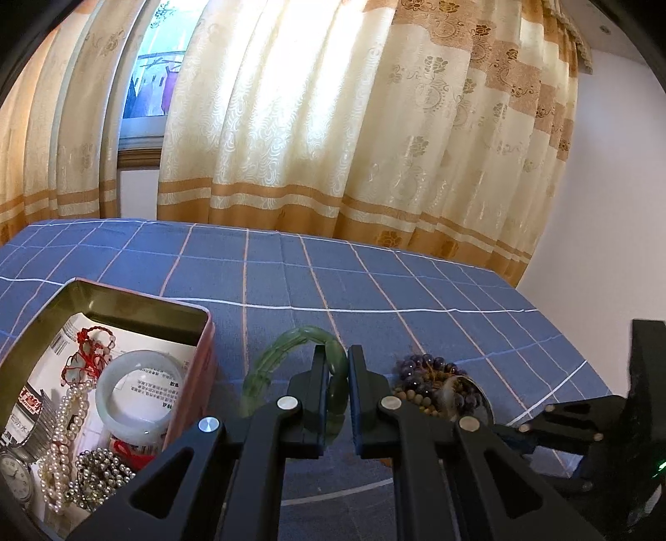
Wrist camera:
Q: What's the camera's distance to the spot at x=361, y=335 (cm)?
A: around 25.4 cm
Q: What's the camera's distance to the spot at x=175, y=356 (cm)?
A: around 15.8 cm
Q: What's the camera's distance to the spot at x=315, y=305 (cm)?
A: around 27.6 cm
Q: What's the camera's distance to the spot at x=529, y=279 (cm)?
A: around 133.2 cm
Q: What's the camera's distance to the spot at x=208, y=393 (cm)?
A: around 14.7 cm
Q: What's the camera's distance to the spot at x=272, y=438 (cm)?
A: around 6.2 cm
